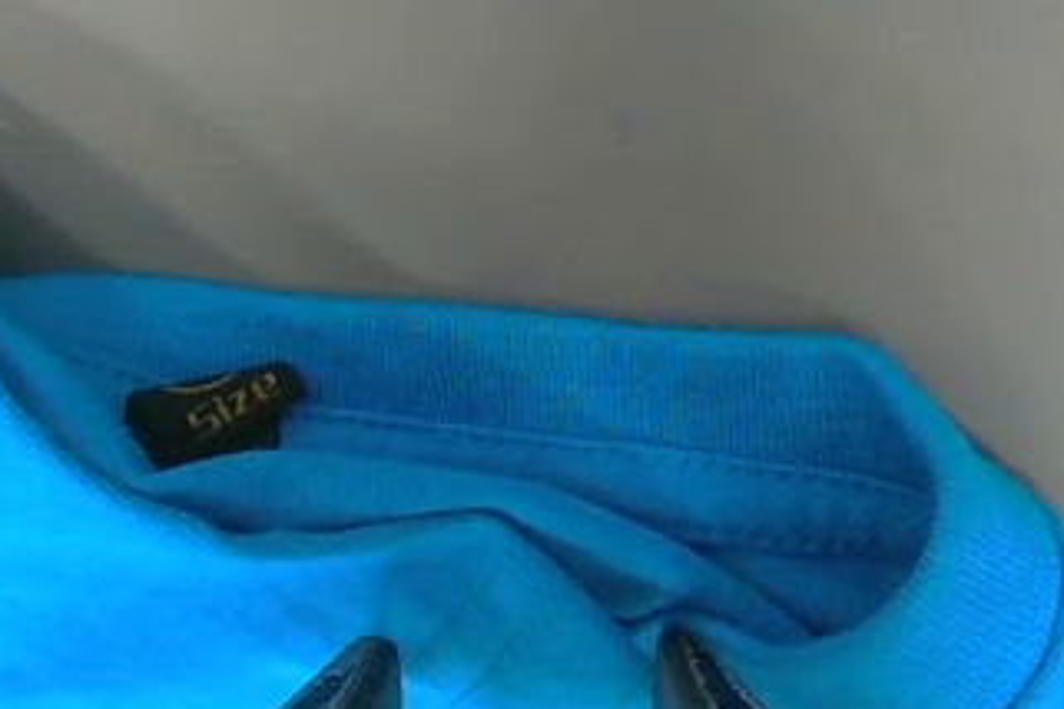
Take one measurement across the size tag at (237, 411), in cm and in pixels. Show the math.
Real span ~ 1.8 cm
Edge pixels: (134, 433), (299, 399)
Apparent span = sqrt((299 - 134)**2 + (433 - 399)**2) = 168 px
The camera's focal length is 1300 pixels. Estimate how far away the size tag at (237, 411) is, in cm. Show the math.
Distance = focal length * real span / apparent span = 1300 * 1.8 / 168 = 13.9 cm
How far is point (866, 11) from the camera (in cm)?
11.1
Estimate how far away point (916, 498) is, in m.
0.129
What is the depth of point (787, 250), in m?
0.124
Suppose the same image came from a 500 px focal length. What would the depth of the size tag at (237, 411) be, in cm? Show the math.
Distance = focal length * real span / apparent span = 500 * 1.8 / 168 = 5.4 cm
